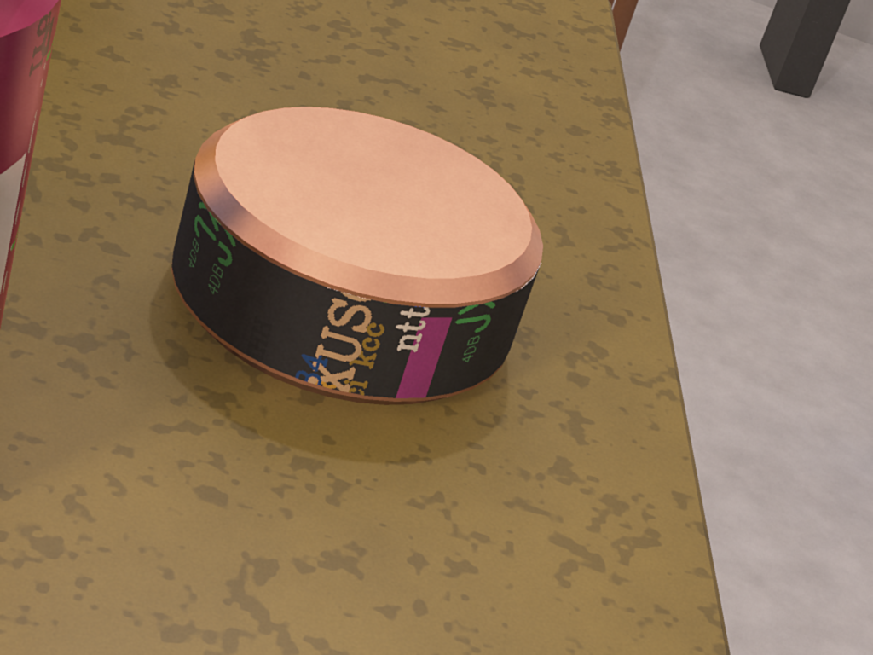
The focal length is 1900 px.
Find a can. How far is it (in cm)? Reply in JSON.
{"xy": [355, 255], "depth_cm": 41.9}
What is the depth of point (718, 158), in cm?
257.6
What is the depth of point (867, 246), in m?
2.469
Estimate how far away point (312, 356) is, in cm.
42.4
